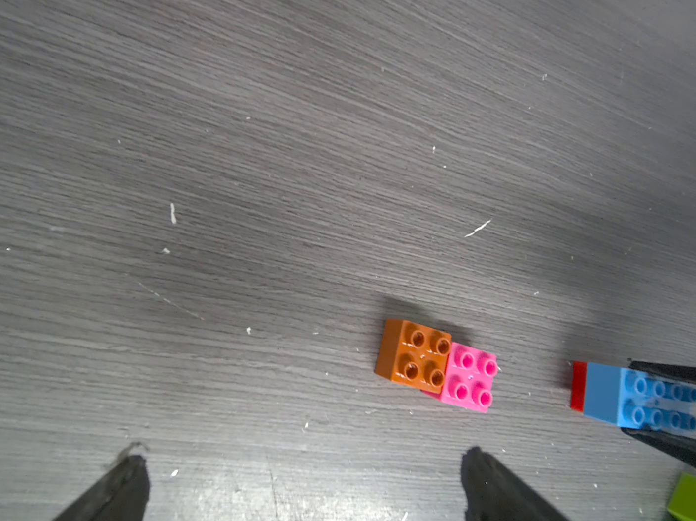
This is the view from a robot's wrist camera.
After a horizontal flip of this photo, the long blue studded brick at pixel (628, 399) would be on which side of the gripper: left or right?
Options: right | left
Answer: left
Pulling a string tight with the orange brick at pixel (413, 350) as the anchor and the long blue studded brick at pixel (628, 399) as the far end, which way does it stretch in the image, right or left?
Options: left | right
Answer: right
